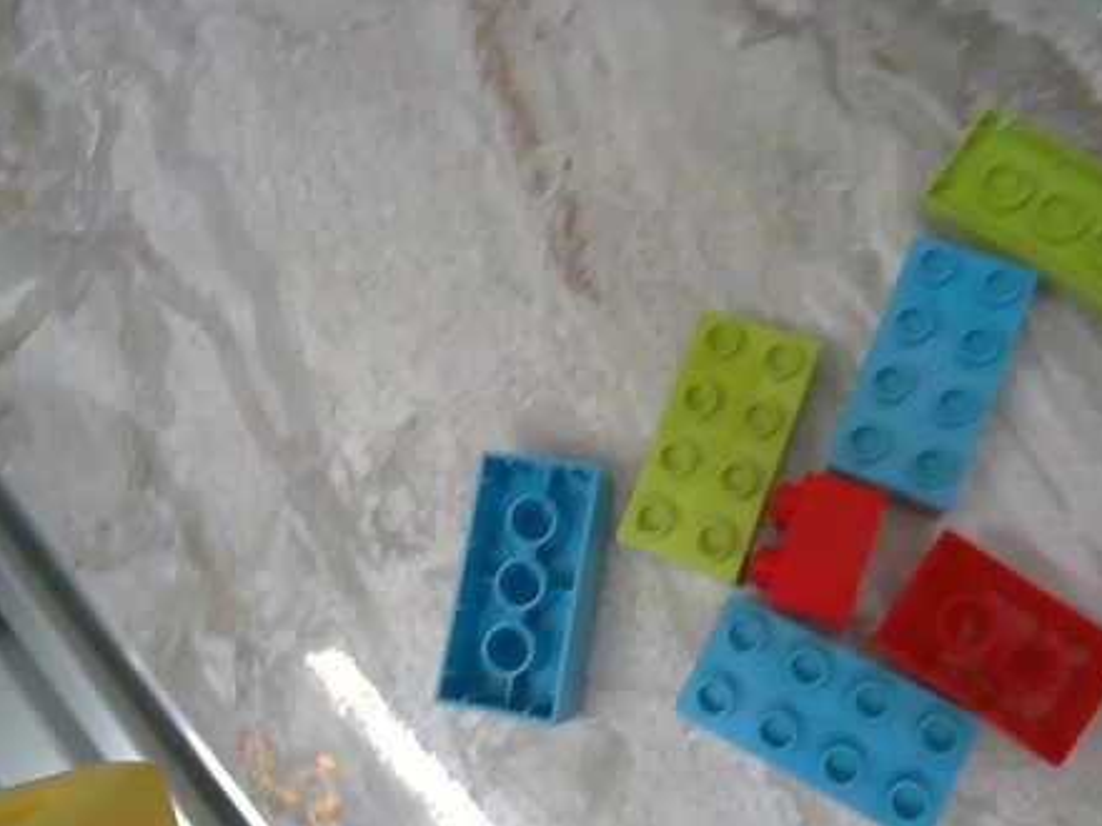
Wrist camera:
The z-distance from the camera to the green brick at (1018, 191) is 25.5 cm.
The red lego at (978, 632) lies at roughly 22.2 cm from the camera.
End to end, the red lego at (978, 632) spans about 4.8 cm.
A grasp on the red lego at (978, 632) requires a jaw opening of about 3.1 cm.
